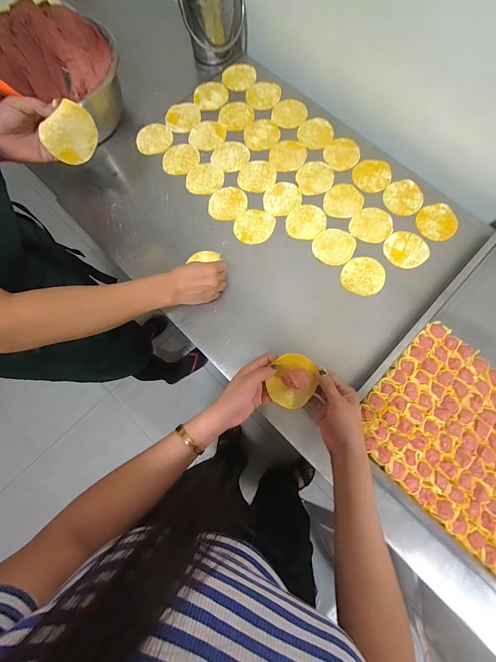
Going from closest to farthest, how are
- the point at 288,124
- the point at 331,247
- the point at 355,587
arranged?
the point at 355,587
the point at 331,247
the point at 288,124

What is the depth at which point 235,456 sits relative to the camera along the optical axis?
3.927ft

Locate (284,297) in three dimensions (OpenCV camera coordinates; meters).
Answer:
(0.074, -0.067, 0.567)

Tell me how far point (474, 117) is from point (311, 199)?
32.9 cm

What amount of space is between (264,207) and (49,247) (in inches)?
16.65

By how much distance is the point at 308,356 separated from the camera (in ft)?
1.79

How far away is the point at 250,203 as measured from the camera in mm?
608

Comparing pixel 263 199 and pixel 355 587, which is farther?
pixel 263 199

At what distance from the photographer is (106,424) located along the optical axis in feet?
4.28

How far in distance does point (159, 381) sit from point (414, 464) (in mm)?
1081

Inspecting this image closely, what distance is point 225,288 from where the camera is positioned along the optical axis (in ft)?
1.79

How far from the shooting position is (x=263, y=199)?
1.996ft

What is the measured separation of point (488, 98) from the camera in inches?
20.08

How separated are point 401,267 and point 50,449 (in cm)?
154.4

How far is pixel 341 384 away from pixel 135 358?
55.9 cm

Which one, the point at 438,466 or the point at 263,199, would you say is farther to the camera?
the point at 263,199

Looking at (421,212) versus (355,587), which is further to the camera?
(421,212)

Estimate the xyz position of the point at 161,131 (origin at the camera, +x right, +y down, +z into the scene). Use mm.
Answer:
(-203, -470, 656)

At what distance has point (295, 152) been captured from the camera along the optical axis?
0.63 meters

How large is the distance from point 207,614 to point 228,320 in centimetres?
42.8

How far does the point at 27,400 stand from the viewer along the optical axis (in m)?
1.29

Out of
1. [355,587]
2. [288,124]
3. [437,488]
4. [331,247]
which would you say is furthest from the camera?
[288,124]

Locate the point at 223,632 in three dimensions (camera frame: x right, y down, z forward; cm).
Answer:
(-1.5, 18.7, 17.3)
